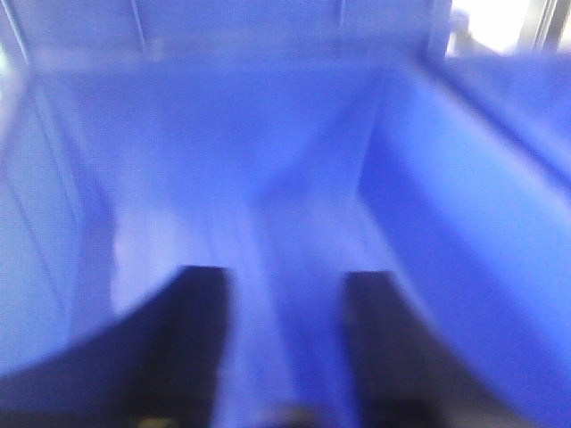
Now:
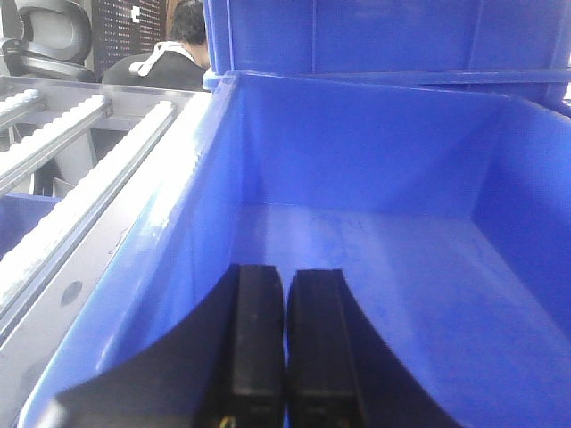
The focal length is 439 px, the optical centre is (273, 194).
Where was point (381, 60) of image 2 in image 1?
[232, 29]
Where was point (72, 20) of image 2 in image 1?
out of view
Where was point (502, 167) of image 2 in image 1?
[383, 148]
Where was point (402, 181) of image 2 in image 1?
[278, 171]
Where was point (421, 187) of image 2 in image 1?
[300, 174]
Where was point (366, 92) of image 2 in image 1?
[217, 77]
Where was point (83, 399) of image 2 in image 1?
on the gripper
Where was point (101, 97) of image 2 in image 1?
out of view
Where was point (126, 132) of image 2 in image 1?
out of view
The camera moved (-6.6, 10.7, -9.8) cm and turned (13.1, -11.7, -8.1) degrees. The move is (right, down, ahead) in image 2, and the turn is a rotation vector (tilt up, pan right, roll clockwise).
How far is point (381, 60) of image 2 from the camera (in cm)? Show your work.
Same point in image 1: (232, 29)
Lens distortion: small
Corrected for the turn = (232, 29) rotated by (-13.1, 11.7, 8.1) degrees = (337, 138)
Parallax in y = 138 - 60 = 78 px
Pixels from centre = 138 - 194 = -56 px
Depth = (focal length * move down - pixels from centre * move ahead) / parallax = (439 * 10.7 - (-56) * (-9.8)) / 78 = (4697.3 - 548.8) / 78 = 4148.5 / 78 = 53.2 cm
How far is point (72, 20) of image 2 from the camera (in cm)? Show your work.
Same point in image 1: out of view, so can't triangulate
Depth by eye: about 100.6 cm
